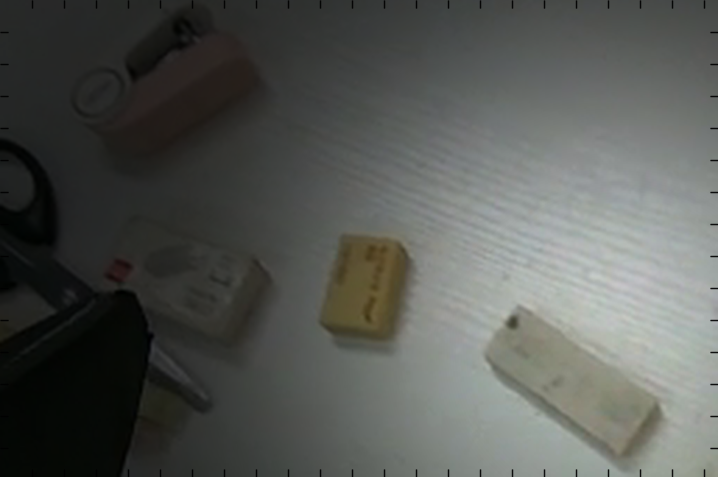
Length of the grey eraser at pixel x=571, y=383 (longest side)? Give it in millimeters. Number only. 56
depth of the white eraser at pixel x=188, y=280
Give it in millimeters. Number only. 378
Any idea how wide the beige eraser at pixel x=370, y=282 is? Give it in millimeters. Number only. 26
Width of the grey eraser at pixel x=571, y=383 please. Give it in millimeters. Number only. 24
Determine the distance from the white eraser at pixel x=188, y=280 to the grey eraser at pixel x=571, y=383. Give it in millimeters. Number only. 136
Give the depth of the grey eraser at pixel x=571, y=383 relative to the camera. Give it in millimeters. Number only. 338
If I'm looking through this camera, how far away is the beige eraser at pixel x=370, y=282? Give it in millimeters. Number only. 366
